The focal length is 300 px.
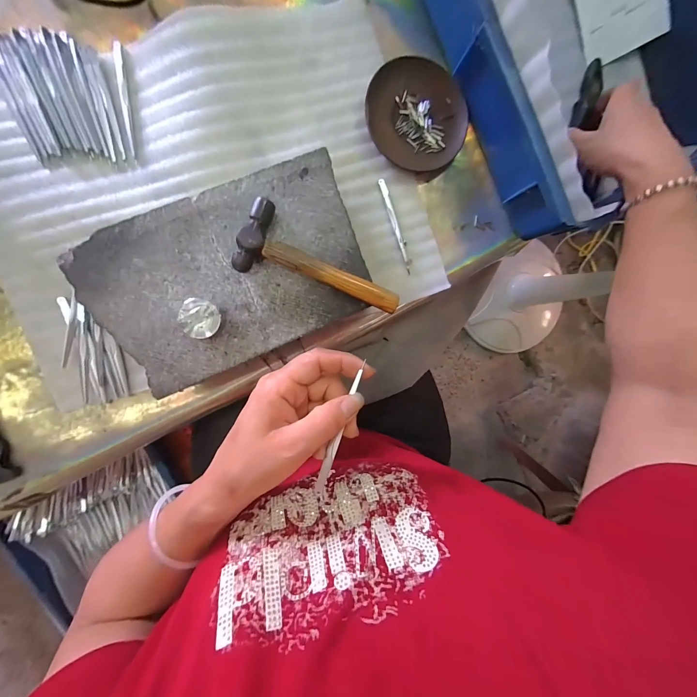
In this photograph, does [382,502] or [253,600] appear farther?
[382,502]

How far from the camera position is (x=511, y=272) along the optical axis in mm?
906

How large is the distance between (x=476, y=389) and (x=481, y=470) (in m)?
0.269

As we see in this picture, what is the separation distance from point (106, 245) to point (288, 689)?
330 mm

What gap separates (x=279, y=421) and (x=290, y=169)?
22.5cm

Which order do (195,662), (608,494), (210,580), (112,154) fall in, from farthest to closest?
1. (112,154)
2. (608,494)
3. (210,580)
4. (195,662)

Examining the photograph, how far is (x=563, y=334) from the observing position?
3.367 feet

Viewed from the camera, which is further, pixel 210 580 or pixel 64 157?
pixel 64 157

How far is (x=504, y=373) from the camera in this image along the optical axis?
3.320ft

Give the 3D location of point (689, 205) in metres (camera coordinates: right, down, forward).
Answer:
(0.291, -0.121, 0.255)

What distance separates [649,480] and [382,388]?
10.85 inches

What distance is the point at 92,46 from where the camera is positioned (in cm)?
28.7

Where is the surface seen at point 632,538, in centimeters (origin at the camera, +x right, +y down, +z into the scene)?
(17.8, 11.9, 18.8)

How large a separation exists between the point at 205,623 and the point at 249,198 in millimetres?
313

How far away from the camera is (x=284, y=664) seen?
6.40 inches

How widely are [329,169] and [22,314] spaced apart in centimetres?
33.3

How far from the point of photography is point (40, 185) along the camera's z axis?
0.946 feet

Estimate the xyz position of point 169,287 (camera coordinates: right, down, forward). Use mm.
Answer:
(-159, -54, 265)

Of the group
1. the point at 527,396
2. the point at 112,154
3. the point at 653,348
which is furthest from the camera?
the point at 527,396

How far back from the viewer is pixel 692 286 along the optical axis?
26.3 cm

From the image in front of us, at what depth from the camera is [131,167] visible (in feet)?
0.985

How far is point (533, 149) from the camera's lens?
29.3 cm

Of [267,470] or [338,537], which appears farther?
[338,537]
